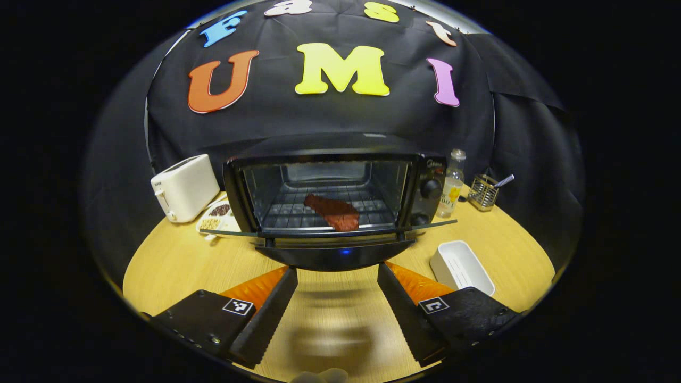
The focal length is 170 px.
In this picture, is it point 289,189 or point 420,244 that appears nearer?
point 420,244

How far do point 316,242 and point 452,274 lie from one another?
0.709 feet

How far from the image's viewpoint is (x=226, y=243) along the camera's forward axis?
0.278m

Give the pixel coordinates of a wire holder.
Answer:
[483,191]

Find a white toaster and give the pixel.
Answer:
[183, 187]

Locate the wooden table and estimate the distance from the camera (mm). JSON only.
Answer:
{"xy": [330, 318], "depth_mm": 162}

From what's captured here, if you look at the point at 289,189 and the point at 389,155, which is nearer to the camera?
the point at 389,155

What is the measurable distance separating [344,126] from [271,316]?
1.775 ft

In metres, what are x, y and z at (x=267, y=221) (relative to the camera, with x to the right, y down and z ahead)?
(-0.126, 0.052, 0.278)

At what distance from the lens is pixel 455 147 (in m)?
0.572

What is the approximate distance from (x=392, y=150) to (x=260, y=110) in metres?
0.459

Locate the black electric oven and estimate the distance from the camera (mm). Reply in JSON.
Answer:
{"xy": [330, 159], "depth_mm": 195}

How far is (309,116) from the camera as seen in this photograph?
470 mm

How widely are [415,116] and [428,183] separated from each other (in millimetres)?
451

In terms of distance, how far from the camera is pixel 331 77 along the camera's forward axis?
0.426 m

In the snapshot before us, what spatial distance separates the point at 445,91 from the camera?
1.498 feet

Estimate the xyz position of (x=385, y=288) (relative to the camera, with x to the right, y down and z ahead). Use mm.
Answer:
(38, 86, 115)

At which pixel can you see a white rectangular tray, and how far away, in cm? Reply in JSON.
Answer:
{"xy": [462, 266], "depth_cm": 20.4}

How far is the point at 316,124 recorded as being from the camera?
482 millimetres

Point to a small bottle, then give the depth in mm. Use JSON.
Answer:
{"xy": [453, 183], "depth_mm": 303}

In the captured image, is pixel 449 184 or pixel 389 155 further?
pixel 449 184

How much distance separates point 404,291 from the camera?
0.087 metres

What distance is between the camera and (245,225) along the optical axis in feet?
0.790
